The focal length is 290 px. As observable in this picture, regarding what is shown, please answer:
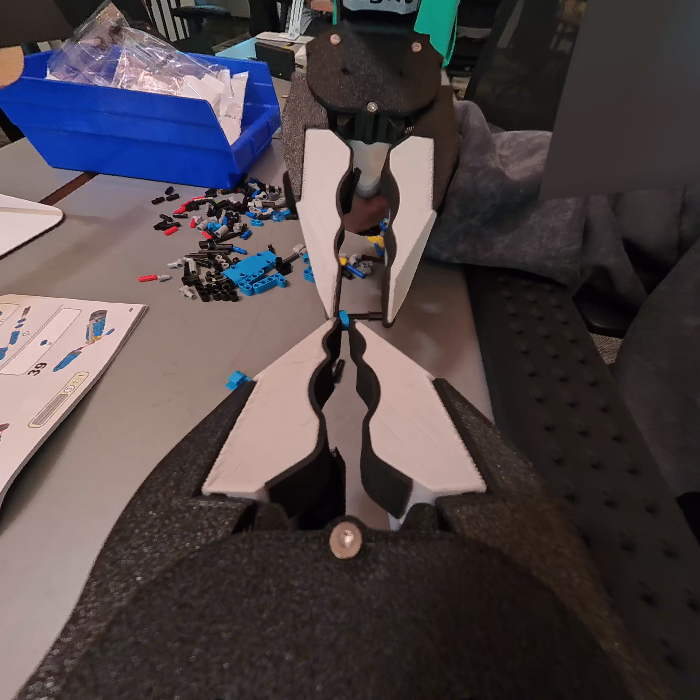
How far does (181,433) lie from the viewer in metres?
0.20

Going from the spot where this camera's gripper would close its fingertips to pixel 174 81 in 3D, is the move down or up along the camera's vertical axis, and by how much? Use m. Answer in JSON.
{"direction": "up", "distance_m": 0.336}

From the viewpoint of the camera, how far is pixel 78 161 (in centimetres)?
40.1

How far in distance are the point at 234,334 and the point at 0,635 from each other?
20.0 centimetres

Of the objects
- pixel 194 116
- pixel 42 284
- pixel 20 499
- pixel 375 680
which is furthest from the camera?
pixel 194 116

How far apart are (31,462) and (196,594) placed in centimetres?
22.8

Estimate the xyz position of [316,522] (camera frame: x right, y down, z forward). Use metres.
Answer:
(-0.020, 0.103, 0.174)

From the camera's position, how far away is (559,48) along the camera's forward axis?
0.94 meters

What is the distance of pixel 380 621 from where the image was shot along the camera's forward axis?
43mm

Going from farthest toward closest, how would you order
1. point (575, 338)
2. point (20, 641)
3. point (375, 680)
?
point (575, 338) → point (20, 641) → point (375, 680)

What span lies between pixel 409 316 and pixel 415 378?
19.6 cm

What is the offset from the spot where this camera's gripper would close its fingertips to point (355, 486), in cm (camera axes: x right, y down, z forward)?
(0.4, 10.2, 3.6)

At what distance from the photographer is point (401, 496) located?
2.75 inches

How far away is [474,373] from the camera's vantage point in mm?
248

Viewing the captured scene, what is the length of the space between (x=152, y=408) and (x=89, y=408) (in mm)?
43

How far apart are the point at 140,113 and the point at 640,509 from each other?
57.5cm

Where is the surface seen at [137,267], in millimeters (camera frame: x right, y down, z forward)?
(-218, -85, 302)

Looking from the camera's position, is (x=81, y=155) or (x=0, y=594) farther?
(x=81, y=155)

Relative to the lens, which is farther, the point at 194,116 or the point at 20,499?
the point at 194,116

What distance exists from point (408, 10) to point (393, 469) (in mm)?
217

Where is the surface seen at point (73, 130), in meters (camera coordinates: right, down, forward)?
(-0.344, -0.274, 0.366)

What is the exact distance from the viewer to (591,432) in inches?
7.82

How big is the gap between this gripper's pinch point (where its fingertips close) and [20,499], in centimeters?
22.0

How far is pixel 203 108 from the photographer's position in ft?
1.06

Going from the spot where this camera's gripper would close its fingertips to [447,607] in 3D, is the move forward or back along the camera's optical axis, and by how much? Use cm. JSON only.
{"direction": "back", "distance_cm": 10.9}

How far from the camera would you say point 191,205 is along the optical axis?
0.37 meters
